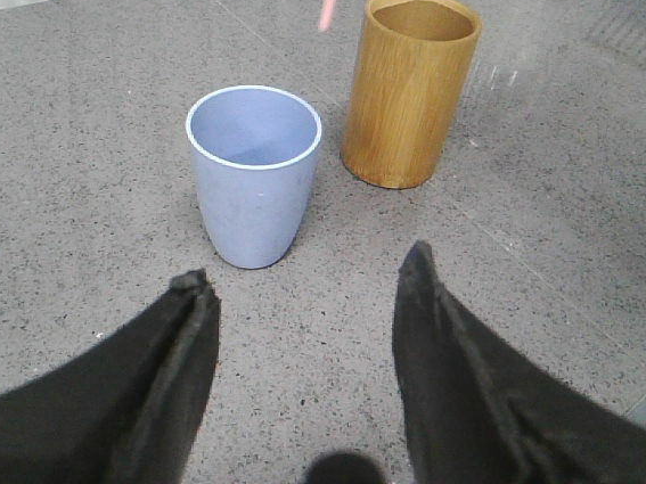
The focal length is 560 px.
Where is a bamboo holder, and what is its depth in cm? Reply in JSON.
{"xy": [440, 33], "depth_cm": 42.4}
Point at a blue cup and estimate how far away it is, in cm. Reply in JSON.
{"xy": [253, 136], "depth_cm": 37.0}
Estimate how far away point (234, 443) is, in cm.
29.6
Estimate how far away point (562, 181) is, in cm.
47.5
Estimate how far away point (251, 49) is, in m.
0.59
